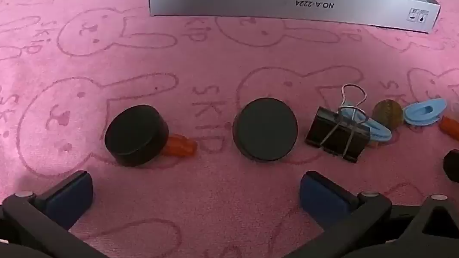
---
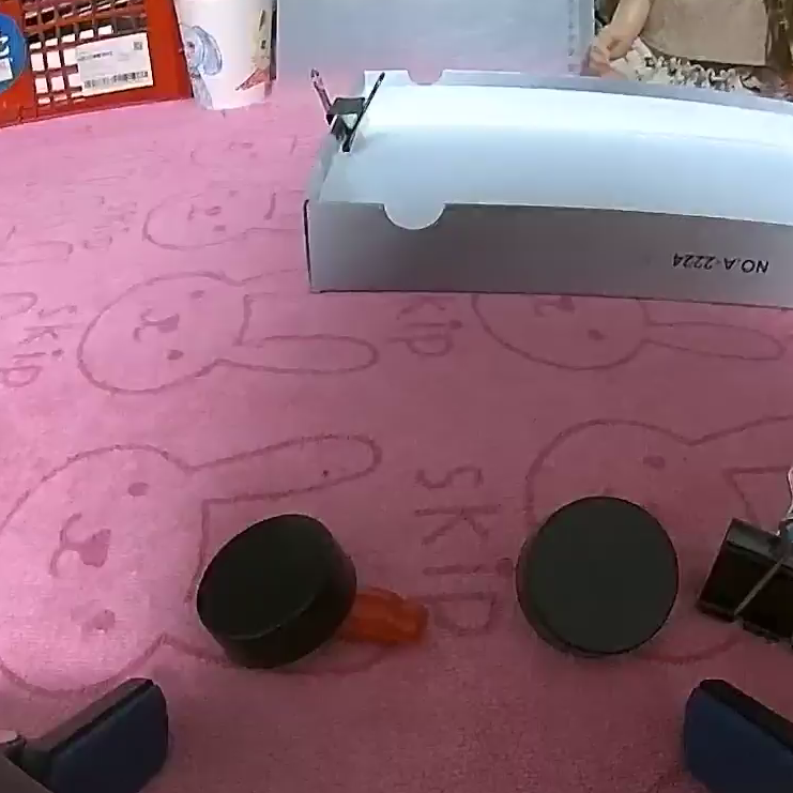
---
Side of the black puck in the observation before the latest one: left.
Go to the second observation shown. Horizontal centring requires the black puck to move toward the right.
